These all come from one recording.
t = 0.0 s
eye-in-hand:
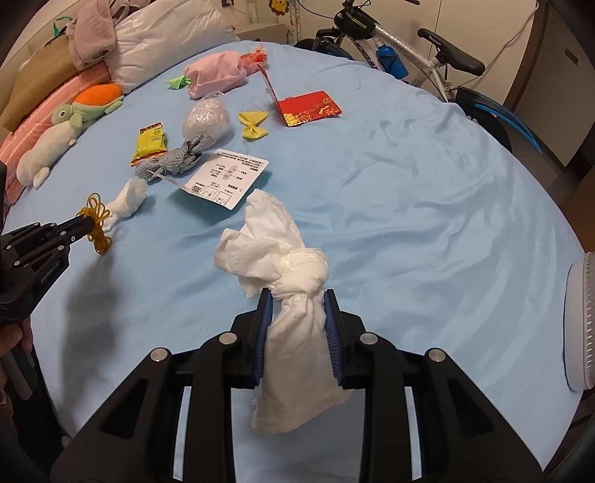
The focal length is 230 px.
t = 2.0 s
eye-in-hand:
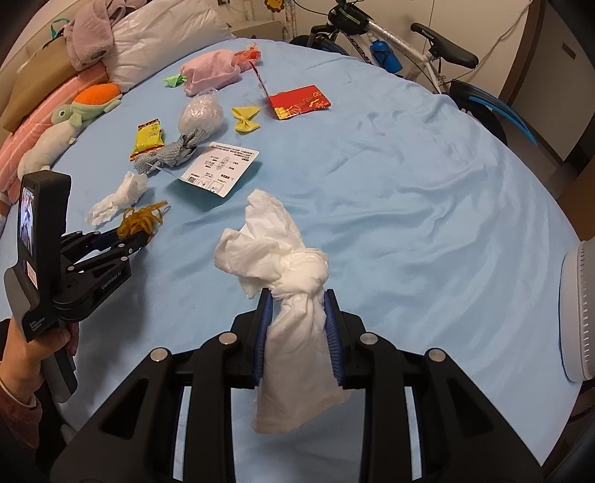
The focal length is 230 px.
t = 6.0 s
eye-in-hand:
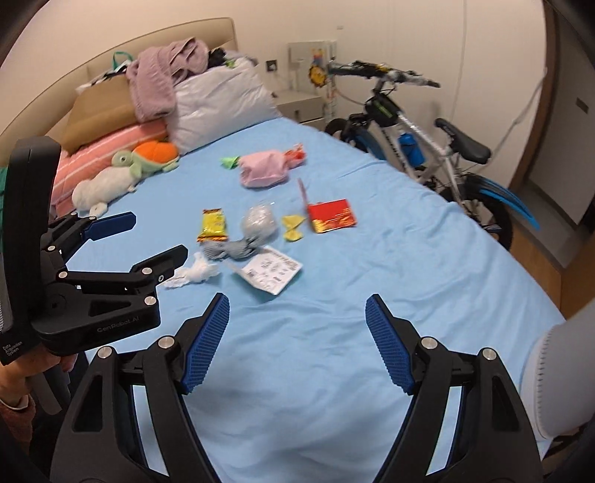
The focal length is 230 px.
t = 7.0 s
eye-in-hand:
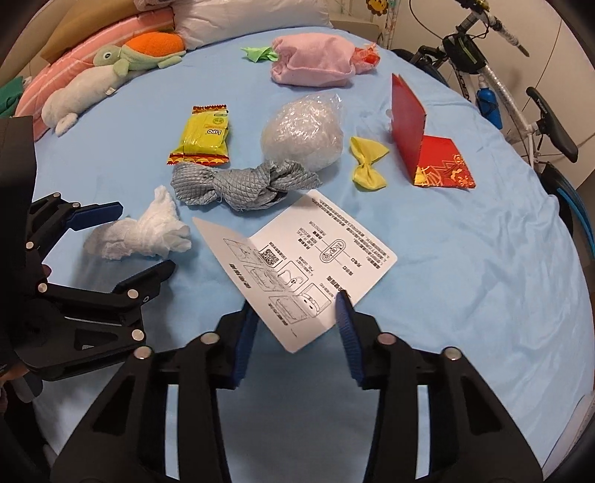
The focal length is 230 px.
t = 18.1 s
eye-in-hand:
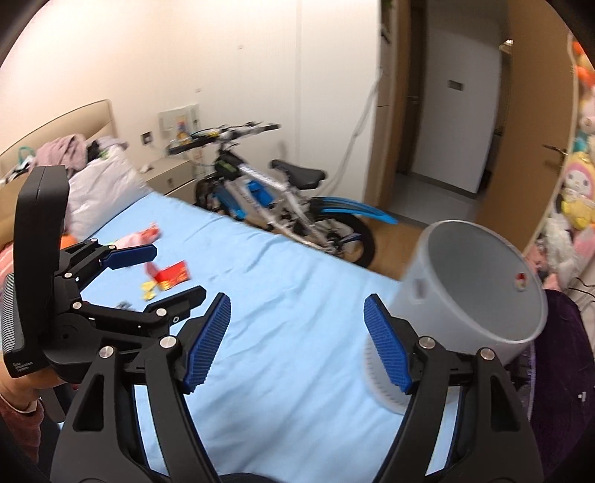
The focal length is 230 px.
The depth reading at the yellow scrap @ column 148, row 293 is 528 mm.
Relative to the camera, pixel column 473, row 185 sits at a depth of 2136 mm.
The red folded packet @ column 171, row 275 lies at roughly 583 mm from the camera.
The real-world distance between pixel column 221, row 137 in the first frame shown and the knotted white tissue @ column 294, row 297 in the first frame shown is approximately 276 mm.
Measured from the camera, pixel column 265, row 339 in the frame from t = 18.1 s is 451 mm away.
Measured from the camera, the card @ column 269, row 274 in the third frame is 388 mm away.
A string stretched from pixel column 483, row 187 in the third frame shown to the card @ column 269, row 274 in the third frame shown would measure 822 mm.
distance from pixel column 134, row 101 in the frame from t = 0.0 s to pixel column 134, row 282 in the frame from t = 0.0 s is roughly 569 mm
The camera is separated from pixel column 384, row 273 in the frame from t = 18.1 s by 1284 mm.
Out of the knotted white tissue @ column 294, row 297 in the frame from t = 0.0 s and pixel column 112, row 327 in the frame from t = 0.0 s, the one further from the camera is pixel column 112, row 327 in the frame from t = 0.0 s.
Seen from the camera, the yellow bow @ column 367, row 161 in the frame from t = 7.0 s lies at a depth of 207 mm.
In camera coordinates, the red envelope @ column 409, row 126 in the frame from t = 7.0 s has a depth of 175 mm.
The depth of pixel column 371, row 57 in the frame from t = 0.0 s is 642 mm.
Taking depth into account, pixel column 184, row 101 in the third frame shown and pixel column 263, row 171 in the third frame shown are 493 mm apart.
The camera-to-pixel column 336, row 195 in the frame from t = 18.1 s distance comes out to 1241 mm.
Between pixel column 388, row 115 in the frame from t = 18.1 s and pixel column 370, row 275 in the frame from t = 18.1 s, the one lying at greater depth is pixel column 388, row 115 in the frame from t = 18.1 s.
